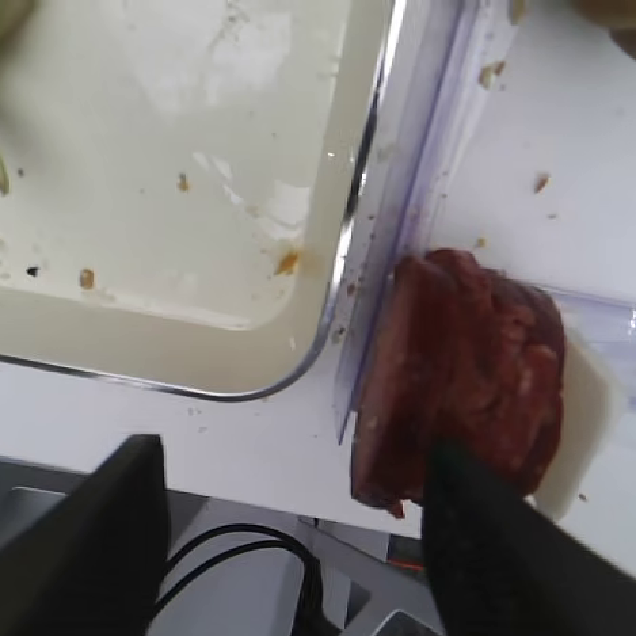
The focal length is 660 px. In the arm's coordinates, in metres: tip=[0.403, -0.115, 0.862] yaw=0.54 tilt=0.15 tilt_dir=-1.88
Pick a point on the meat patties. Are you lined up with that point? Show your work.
Meat patties: pixel (461, 388)
Going straight down, the gripper lands at: (322, 315)
Error right in the image ≈ 0.033 m
Error up in the image ≈ 0.004 m
Image right, in the arm's axes = (cos(yaw), sin(yaw)) = (cos(0.54), sin(0.54)) = (0.858, 0.514)
Image up, in the arm's axes = (-sin(yaw), cos(yaw)) = (-0.514, 0.858)
Move = error right × image right + error up × image up = 0.033 × (0.858, 0.514) + 0.004 × (-0.514, 0.858) = (0.026, 0.020) m
Goal = tip + move = (0.403, -0.115) + (0.026, 0.020) = (0.429, -0.095) m
Distance to move = √(0.026² + 0.020²) = 0.033 m
Lined up (within 0.02 m)? 0.033 ≥ 0.02, so no
